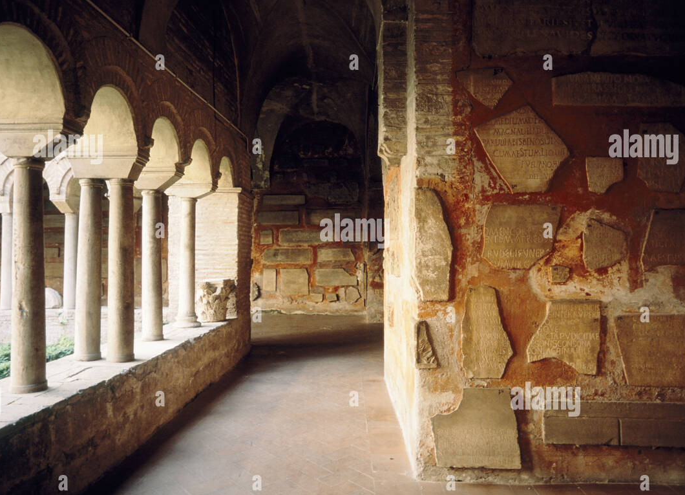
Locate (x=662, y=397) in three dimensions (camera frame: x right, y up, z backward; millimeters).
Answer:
(2491, -1166, -3487)

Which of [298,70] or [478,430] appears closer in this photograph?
[478,430]

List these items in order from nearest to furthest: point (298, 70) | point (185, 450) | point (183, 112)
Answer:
point (185, 450), point (183, 112), point (298, 70)

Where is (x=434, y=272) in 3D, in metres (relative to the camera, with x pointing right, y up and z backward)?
(0.72, -0.19, -3.60)

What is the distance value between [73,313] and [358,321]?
653cm

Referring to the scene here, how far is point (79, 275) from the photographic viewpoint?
4.47m

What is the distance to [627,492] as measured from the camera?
331 cm

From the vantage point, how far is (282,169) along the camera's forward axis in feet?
45.5

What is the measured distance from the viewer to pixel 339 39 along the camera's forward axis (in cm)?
780

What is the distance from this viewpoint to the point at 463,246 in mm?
3637

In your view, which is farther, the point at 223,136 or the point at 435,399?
the point at 223,136

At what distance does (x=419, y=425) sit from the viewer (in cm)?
356

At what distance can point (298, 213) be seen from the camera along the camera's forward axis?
13.8 meters

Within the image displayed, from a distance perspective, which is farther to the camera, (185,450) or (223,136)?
(223,136)

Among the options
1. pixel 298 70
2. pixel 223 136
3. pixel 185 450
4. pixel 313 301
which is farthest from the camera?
pixel 313 301

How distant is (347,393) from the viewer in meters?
5.83

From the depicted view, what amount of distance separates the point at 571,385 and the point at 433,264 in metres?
1.44

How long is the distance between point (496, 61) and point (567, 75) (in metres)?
0.56

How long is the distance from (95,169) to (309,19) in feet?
14.6

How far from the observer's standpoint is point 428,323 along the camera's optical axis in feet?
11.9

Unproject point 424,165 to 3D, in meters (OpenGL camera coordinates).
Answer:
(0.66, 0.65, -3.67)

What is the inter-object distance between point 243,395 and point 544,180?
4248mm

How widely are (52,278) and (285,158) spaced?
7.83m
